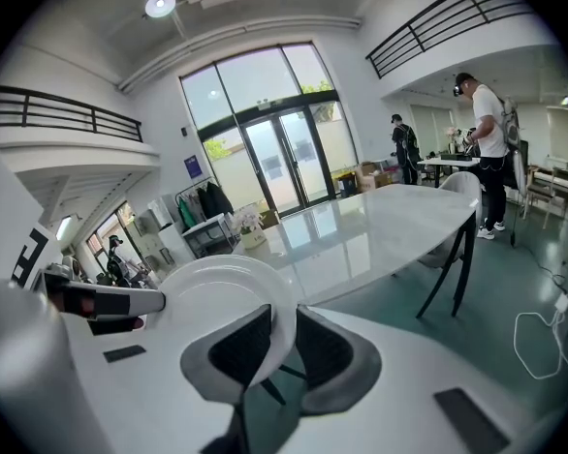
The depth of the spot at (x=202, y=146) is 9.1 feet.
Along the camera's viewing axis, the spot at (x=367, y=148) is 10.1 feet out.
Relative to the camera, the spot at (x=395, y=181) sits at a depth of 8.7 feet.
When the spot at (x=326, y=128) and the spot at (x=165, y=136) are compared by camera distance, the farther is the spot at (x=326, y=128).
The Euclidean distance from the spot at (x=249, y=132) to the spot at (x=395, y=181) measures 11.2 feet.
